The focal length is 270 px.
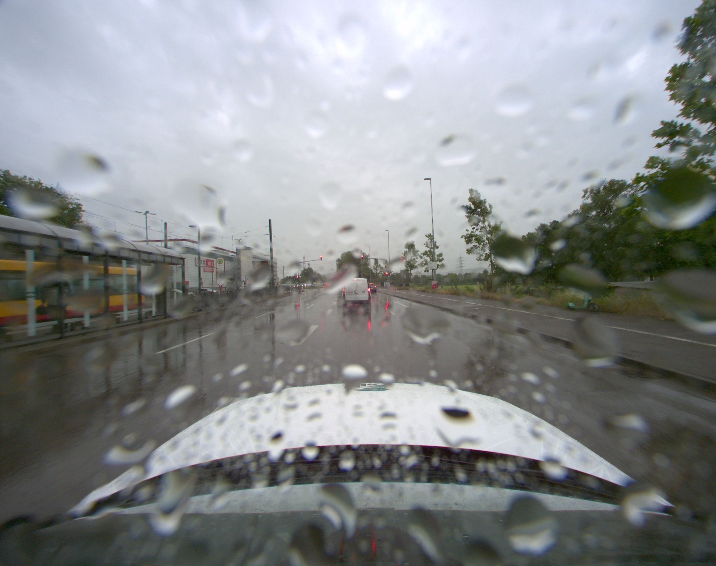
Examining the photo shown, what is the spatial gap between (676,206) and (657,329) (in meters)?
4.56

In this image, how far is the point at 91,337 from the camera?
7.40m

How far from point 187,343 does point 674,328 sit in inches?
478

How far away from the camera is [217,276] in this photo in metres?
17.2

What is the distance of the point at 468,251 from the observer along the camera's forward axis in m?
19.7

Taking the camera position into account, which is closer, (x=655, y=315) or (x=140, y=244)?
(x=655, y=315)

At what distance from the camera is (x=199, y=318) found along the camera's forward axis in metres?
12.0

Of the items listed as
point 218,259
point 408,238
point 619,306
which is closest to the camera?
point 619,306

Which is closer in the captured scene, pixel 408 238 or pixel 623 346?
pixel 623 346

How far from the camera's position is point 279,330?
8589mm

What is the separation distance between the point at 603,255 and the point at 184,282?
48669mm

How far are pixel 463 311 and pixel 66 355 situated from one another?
12.8 m

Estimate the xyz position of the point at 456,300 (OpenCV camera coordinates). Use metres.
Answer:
(5.92, 1.22, 17.00)

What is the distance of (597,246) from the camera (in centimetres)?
3650

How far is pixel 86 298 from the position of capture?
7.98m

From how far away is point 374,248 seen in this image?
5065cm

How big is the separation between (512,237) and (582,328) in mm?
13530

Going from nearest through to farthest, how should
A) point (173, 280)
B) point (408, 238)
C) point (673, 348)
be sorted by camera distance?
1. point (673, 348)
2. point (173, 280)
3. point (408, 238)

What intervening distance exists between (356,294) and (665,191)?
12.5 m

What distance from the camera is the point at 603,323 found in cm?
773

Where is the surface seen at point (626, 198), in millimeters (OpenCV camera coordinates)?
(7813, -2440, 7953)

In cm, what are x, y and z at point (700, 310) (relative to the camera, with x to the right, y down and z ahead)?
(866, 73, 689)

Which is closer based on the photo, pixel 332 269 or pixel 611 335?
pixel 611 335
